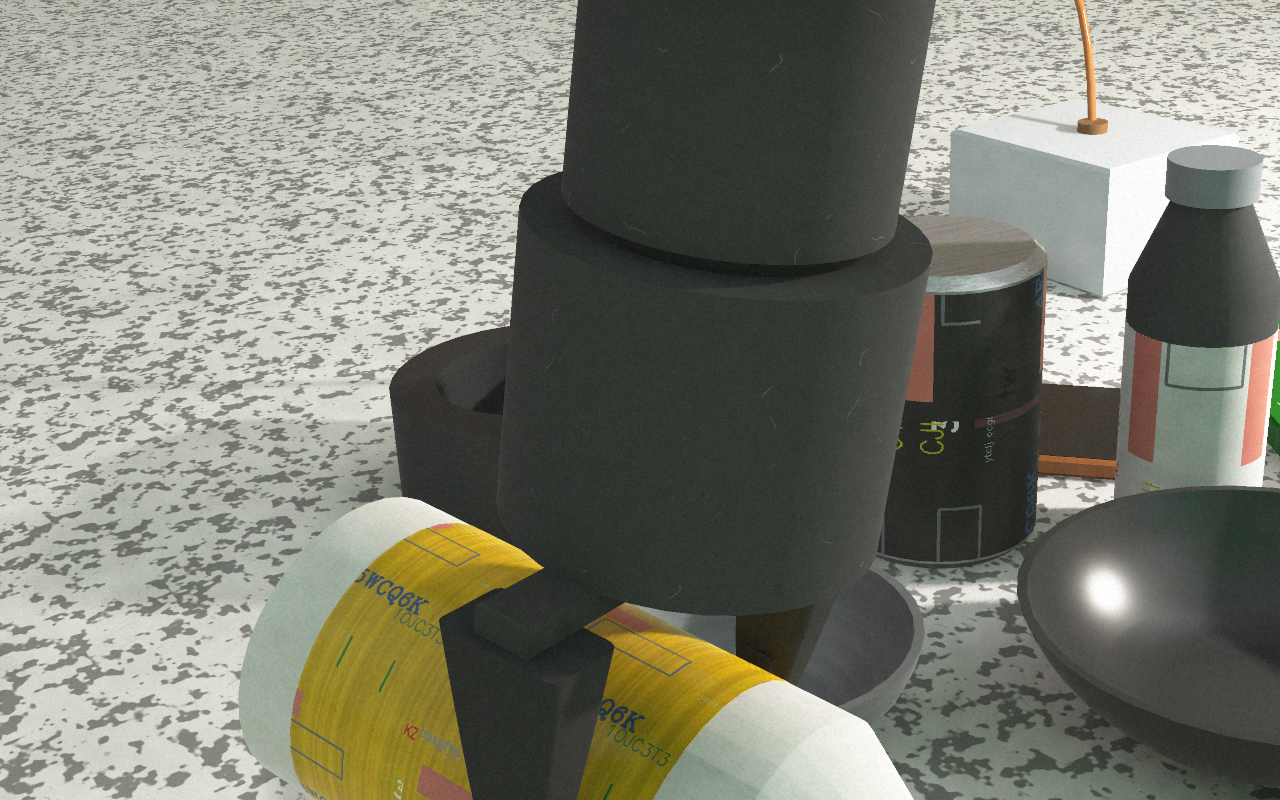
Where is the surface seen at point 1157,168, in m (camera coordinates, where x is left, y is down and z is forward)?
(-0.252, -0.113, 0.831)

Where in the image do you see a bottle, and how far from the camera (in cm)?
(1200, 332), 55.9 cm

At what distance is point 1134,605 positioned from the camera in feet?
1.81

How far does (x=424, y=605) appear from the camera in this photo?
12.63 inches

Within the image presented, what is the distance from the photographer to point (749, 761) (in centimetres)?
28.5

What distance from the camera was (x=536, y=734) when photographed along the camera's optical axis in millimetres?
261

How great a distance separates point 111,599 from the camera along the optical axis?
2.026ft

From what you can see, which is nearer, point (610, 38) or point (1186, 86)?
point (610, 38)

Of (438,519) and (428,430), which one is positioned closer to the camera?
(438,519)

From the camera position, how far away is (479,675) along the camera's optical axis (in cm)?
26.4

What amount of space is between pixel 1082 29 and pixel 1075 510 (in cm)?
34.6

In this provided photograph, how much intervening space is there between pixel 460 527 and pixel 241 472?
0.39 m

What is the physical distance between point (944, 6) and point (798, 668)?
4.167 ft

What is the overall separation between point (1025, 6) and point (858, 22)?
1.33 m

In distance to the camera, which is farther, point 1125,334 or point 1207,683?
point 1125,334

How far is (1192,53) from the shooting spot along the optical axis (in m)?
1.30

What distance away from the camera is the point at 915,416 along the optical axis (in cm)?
58.0

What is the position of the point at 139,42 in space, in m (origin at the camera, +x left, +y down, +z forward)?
(0.459, -0.328, 1.564)
